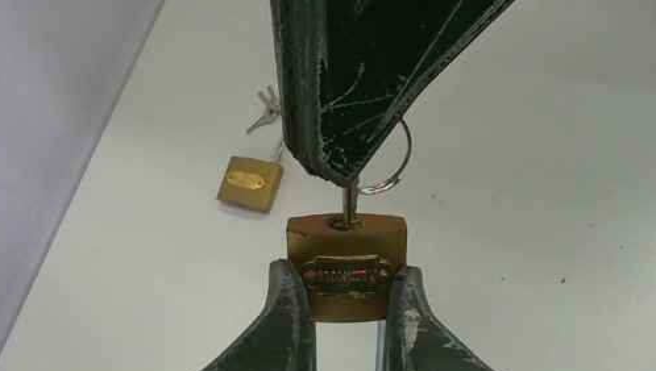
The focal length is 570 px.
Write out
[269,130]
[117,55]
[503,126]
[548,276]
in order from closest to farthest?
[548,276], [503,126], [269,130], [117,55]

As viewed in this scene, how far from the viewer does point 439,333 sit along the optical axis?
0.096 m

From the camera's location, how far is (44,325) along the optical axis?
0.705 metres

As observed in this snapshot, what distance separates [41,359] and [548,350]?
578 millimetres

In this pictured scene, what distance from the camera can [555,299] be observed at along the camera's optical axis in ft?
1.417

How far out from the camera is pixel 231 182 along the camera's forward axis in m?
0.612

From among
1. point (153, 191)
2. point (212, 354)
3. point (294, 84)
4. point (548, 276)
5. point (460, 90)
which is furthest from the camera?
point (153, 191)

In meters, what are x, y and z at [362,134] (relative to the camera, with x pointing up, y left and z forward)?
(0.011, -0.008, 0.126)

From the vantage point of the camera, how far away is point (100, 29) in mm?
764

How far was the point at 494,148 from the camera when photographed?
0.496 m

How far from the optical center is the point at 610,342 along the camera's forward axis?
15.89 inches

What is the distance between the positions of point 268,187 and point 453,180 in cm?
19.3

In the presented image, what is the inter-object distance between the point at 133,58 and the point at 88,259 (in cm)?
28.3

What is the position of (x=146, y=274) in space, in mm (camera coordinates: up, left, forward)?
(-100, 202, 650)

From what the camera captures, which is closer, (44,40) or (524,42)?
(524,42)

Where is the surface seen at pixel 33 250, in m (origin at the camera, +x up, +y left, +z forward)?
(-0.085, 0.380, 0.756)

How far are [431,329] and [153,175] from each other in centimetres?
64.1

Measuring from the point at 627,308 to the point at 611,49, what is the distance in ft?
0.720

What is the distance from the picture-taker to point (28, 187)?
2.417ft

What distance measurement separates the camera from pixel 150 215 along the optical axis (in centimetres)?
67.8

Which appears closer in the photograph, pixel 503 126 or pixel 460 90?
pixel 503 126

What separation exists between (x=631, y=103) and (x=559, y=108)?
0.186 feet

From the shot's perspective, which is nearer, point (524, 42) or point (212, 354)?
point (524, 42)
